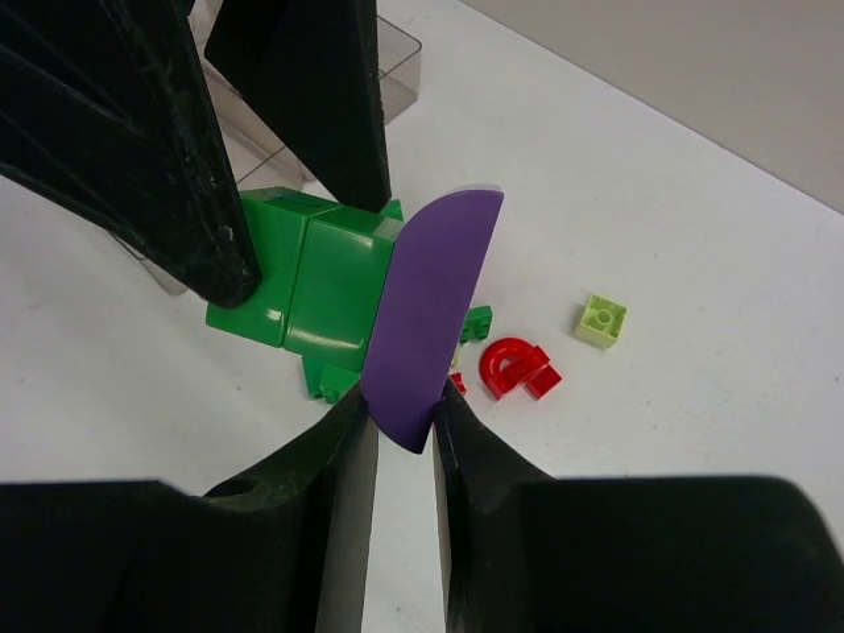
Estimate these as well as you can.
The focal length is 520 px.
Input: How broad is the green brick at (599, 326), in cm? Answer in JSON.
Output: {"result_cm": 3.2}
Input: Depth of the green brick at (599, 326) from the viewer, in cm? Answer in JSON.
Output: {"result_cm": 41.1}
